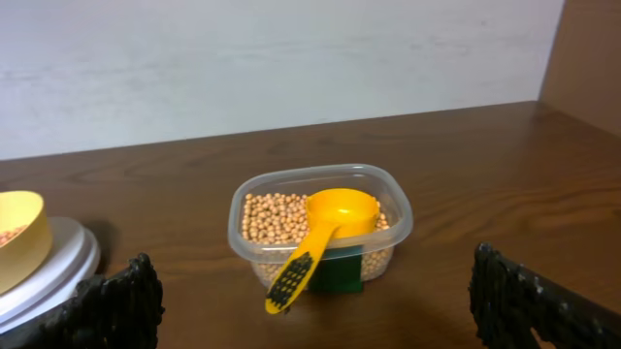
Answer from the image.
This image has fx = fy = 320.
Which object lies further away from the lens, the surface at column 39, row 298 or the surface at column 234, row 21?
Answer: the surface at column 234, row 21
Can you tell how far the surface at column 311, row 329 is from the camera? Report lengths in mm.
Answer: 261mm
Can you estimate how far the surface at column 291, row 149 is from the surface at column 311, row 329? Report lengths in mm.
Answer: 330mm
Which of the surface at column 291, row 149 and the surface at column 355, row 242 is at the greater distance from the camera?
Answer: the surface at column 291, row 149
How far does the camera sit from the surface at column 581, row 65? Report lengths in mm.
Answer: 554mm
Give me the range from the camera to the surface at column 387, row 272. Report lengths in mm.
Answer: 306mm
